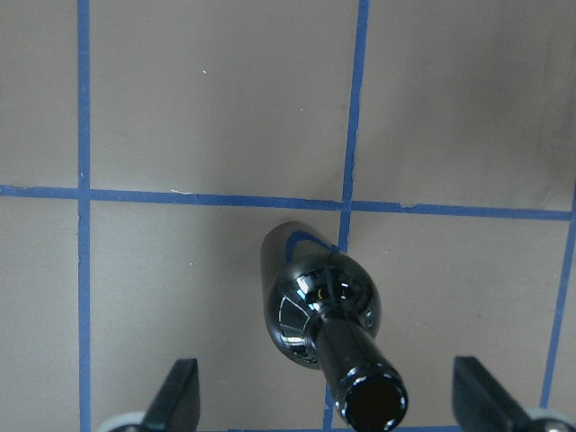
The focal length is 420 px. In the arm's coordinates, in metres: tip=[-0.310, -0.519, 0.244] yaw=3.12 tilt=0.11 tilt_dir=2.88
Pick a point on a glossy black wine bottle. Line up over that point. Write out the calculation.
Glossy black wine bottle: at (320, 297)
Where the gripper would land: (297, 299)
Error right in the picture ≈ 0.012 m
Error up in the picture ≈ 0.002 m
Picture right, in the arm's axes = (cos(yaw), sin(yaw)) = (cos(3.12), sin(3.12)) = (-1.000, 0.022)
Picture up, in the arm's axes = (-sin(yaw), cos(yaw)) = (-0.022, -1.000)
Move = error right * picture right + error up * picture up = 0.012 * (-1.000, 0.022) + 0.002 * (-0.022, -1.000) = (-0.012, -0.002) m
Target = tip + move = (-0.310, -0.519) + (-0.012, -0.002) = (-0.322, -0.521) m
Distance to move = sqrt((-0.012)^2 + (-0.002)^2) = 0.012 m
Lined up before the move (within 0.02 m)? 0.012 < 0.02, so yes
